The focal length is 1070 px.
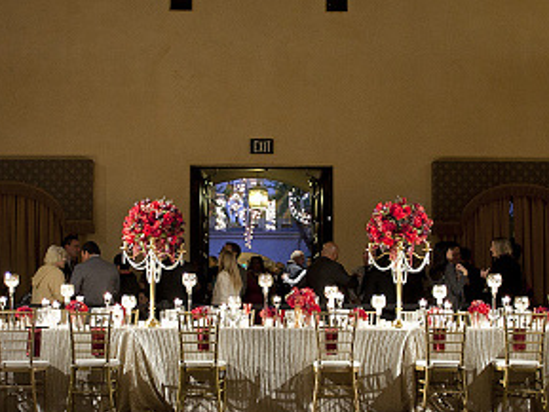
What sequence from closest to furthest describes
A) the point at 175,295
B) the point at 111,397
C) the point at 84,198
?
the point at 111,397 < the point at 175,295 < the point at 84,198

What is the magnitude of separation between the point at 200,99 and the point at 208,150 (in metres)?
0.71

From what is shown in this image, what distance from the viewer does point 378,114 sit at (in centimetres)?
1455

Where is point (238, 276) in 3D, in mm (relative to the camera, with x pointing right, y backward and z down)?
(-375, -10995, 728)

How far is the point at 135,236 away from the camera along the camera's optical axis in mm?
9788

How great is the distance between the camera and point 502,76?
14669 millimetres

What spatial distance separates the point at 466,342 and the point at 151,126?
6.30m

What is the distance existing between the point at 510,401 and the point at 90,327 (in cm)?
391

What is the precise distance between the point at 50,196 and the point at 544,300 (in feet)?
22.1

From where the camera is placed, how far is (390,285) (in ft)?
37.7

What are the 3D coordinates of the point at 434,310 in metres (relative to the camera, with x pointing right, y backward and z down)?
(1.45, -9.69, 0.95)

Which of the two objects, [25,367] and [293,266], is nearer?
[25,367]

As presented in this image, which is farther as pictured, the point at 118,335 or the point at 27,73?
the point at 27,73

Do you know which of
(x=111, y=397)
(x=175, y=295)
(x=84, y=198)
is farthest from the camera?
(x=84, y=198)

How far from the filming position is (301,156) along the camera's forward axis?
14429 mm

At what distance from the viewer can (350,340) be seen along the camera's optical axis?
372 inches

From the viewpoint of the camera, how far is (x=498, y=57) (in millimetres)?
14680

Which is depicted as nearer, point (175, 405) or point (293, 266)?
point (175, 405)

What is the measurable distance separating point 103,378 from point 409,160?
6331 mm

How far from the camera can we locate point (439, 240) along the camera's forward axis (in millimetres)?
14291

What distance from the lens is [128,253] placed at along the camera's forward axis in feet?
32.6

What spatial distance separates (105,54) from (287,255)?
3.86m

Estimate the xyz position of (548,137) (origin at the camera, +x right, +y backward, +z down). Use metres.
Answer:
(3.69, -14.58, -0.92)
